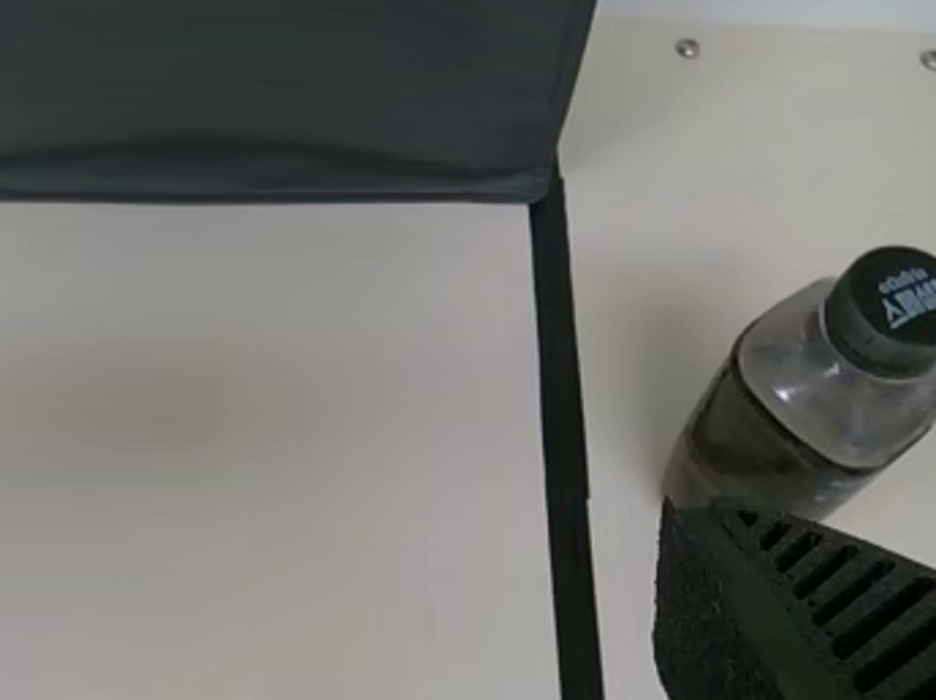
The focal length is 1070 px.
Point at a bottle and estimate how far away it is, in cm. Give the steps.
Pixel: (836, 381)
Edge pixels: (761, 320), (881, 470)
Span in pixels = sqrt((881 - 761)^2 + (470 - 320)^2) = 192 px
True span: about 6.5 cm
Distance from the camera = focal length * true span / span in pixels = 1070 * 6.5 / 192 = 36.2 cm
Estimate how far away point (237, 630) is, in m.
0.441
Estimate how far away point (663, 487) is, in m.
0.476
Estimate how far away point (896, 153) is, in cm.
56.7
